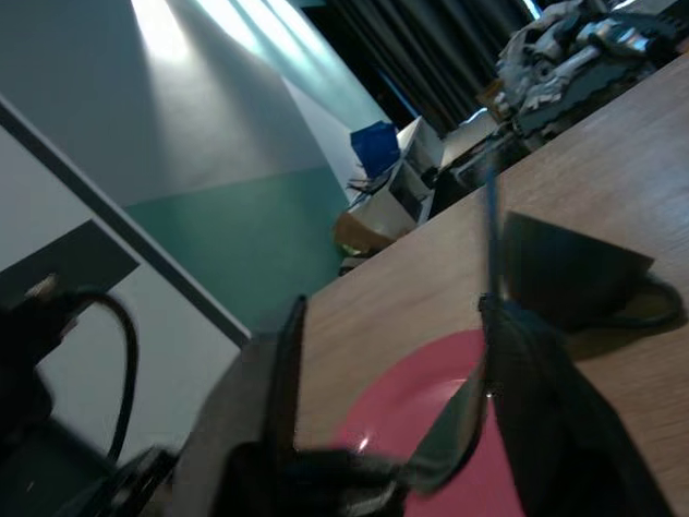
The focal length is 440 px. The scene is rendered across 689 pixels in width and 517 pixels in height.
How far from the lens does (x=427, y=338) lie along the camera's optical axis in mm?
420

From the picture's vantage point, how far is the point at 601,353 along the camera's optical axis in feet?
0.868

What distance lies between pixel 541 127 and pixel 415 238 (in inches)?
36.82

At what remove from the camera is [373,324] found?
527 mm

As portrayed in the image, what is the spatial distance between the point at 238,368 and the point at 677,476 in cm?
20.7

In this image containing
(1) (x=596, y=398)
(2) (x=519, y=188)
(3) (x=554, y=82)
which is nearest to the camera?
(1) (x=596, y=398)

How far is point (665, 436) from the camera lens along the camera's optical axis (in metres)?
0.204

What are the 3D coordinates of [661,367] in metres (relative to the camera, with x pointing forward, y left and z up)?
(0.231, -0.166, -0.057)

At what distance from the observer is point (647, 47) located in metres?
1.171

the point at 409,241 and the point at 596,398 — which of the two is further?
the point at 409,241

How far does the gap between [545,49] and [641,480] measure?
1781 mm

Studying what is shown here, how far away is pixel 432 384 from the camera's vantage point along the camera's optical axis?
0.350 metres

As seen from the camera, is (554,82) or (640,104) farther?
(554,82)

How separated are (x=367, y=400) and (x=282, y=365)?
307mm

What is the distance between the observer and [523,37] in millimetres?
1597

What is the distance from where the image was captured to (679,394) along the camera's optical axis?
0.703 ft

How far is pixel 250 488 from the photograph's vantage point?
0.222ft

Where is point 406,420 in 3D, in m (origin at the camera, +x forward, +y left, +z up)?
(0.343, -0.048, -0.125)

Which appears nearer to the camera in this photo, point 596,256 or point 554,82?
point 596,256

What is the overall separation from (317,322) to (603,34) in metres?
1.306

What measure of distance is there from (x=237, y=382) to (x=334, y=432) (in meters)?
0.353

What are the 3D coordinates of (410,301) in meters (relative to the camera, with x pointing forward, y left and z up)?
(0.505, -0.075, -0.049)

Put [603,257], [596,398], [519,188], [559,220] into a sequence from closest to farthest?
[596,398], [603,257], [559,220], [519,188]
